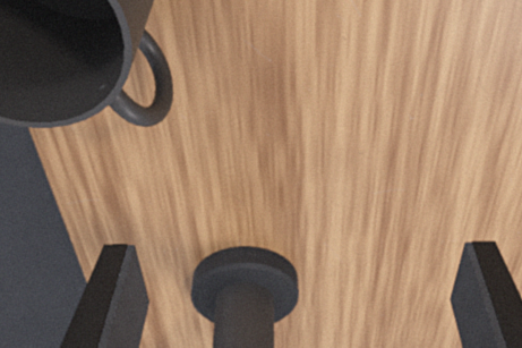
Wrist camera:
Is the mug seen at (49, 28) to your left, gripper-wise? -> yes
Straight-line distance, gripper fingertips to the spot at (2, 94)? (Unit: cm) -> 19.4 cm
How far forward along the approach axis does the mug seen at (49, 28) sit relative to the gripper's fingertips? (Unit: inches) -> 7.9 in
